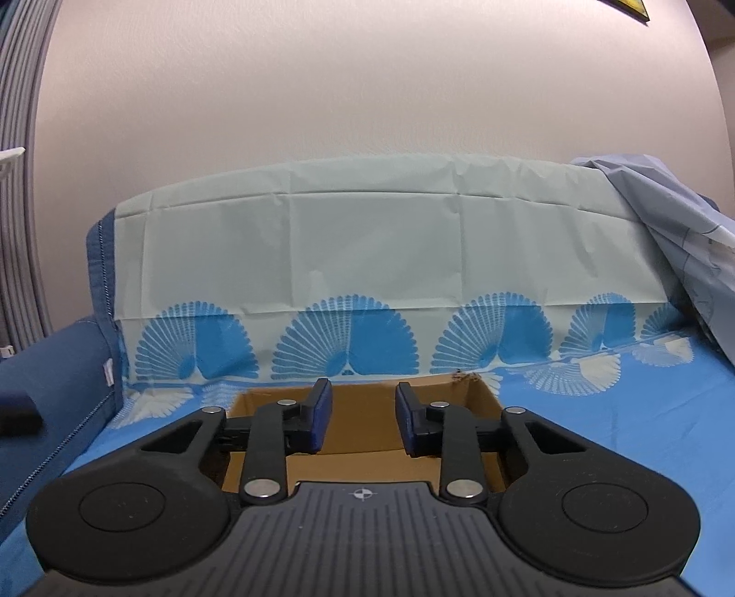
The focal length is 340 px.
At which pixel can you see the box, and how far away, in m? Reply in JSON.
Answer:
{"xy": [368, 455], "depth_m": 0.412}

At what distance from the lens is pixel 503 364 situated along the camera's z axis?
0.657m

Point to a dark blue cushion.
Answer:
(46, 368)

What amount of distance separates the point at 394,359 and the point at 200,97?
78.7 cm

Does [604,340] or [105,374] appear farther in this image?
[604,340]

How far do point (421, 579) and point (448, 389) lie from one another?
0.373m

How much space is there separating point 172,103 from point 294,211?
0.512m

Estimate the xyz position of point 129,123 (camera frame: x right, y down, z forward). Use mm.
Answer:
(-634, -500, 669)

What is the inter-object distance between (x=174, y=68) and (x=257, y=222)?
1.878 feet

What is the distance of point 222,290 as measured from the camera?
0.608 meters

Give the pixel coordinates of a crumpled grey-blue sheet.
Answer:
[680, 230]

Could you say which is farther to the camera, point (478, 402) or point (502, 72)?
point (502, 72)

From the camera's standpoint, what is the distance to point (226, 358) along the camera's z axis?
61.4 cm

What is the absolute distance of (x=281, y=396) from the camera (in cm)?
37.7

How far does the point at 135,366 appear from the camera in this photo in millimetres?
589

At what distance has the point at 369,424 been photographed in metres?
0.405

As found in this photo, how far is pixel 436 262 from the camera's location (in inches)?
25.05

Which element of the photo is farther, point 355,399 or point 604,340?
point 604,340

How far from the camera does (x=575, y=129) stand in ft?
2.459

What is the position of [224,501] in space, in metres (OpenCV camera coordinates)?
(-0.025, 0.035, 0.051)
